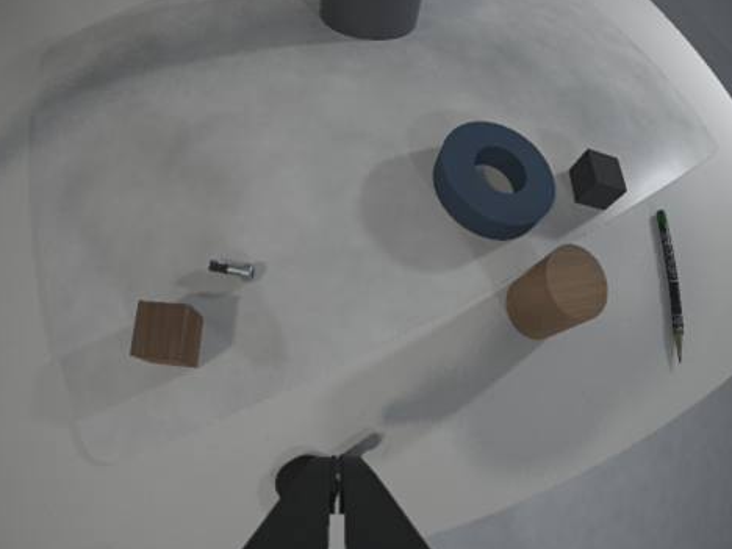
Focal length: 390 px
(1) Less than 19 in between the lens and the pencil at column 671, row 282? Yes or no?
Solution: yes
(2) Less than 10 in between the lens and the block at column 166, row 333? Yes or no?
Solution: yes
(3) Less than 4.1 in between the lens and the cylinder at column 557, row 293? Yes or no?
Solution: no
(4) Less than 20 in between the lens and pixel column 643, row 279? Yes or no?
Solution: yes
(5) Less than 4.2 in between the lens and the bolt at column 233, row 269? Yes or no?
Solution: no
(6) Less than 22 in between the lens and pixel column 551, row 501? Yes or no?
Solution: no
